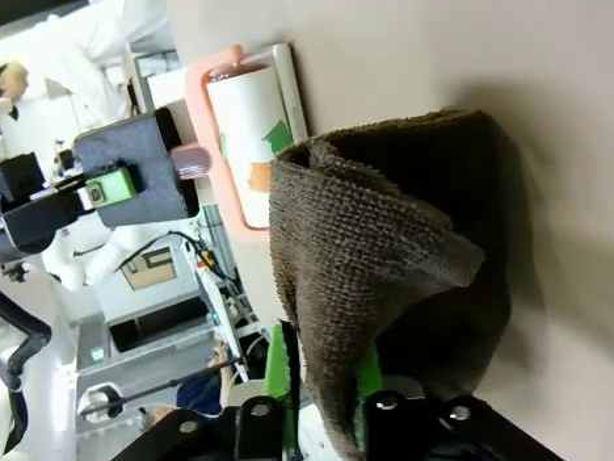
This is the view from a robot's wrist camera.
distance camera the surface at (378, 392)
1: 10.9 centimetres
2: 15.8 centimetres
1
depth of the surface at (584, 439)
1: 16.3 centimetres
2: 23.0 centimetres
1
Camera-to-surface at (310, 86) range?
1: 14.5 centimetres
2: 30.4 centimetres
2
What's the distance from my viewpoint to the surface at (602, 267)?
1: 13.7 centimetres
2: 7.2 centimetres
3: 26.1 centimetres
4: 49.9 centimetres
1
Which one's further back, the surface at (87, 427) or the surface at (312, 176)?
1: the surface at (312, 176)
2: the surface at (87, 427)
2
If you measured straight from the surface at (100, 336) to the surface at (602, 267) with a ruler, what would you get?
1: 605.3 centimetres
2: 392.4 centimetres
1
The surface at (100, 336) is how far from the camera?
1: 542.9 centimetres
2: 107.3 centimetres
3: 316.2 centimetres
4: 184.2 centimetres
1
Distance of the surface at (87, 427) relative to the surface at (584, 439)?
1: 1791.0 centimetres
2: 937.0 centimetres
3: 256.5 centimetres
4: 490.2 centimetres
4
